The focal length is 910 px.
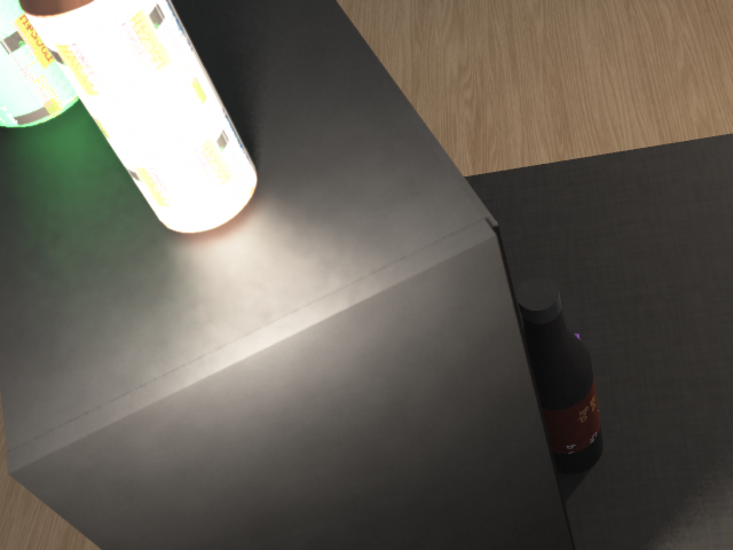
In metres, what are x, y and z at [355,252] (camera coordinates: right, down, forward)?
(-0.005, -0.010, 0.400)

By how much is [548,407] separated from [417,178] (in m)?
0.37

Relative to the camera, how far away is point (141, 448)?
39.5 centimetres

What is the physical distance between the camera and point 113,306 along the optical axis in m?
0.42

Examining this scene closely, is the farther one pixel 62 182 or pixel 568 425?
pixel 568 425

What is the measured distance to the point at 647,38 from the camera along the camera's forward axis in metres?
2.35

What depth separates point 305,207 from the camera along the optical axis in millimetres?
425

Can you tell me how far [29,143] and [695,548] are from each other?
597 mm

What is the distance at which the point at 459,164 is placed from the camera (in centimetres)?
225.5

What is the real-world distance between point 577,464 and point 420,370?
0.42 meters

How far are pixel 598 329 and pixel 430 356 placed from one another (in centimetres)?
51.7

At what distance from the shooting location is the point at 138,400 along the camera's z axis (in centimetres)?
38.0

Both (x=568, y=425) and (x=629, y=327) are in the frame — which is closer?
(x=568, y=425)

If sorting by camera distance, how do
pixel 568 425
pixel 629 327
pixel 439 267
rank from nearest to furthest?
pixel 439 267 < pixel 568 425 < pixel 629 327

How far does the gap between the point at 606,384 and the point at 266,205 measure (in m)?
0.53

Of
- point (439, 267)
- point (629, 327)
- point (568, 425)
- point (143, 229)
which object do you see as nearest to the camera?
point (439, 267)

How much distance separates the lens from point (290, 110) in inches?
18.60

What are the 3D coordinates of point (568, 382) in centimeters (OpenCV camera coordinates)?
(15.5, 8.2, 71.0)

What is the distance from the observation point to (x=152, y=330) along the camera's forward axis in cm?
40.3

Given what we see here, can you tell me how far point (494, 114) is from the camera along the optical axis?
91.83 inches

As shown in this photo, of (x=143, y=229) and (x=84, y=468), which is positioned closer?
(x=84, y=468)

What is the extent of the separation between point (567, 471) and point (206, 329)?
1.674ft

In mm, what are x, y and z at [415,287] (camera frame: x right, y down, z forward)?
(21, 5, 388)
